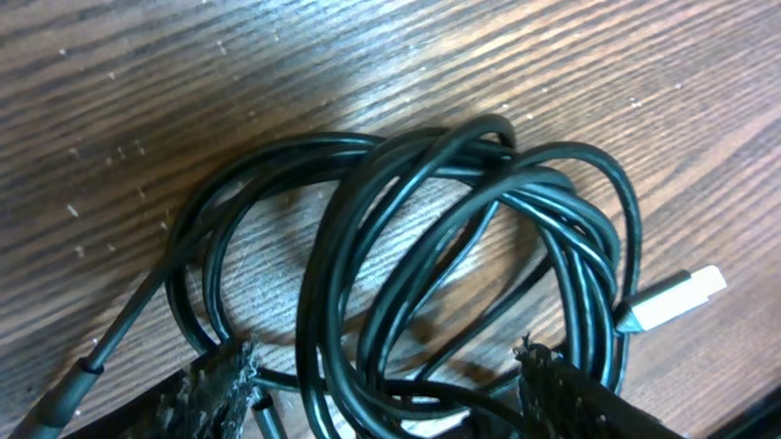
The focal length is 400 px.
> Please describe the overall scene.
A glossy black cable lies loosely coiled and tangled on a brown wood-grain surface. A connector with a pale, shiny tip sticks out on the right, and a dark cable end extends towards the lower left. Dark, rough-textured gripper fingers reach in from the bottom edge.
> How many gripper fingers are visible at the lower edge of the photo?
Two gripper fingers
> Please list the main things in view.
A coiled black cable with connectors, a wood-grain surface and dark gripper fingers
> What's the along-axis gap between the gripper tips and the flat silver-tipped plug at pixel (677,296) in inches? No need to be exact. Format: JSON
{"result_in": 1}
